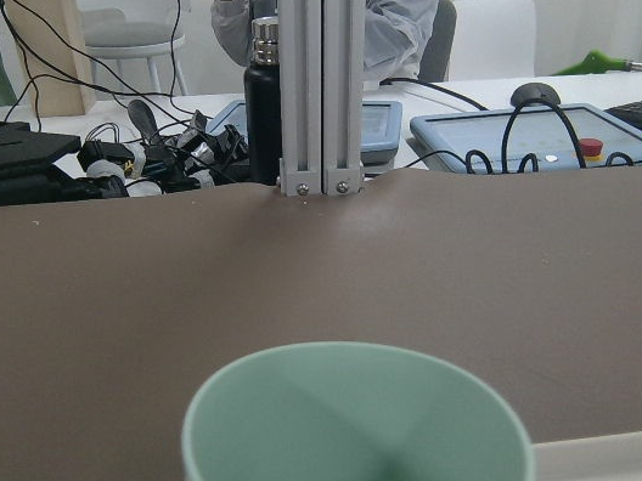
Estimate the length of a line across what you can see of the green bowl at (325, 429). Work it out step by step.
True size ≈ 8.0 cm
Edges: (182, 431), (524, 431)
Size in pixels = 524 − 182 = 342 px
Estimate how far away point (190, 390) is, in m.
0.283
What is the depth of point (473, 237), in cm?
40.8
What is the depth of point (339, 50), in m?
0.426
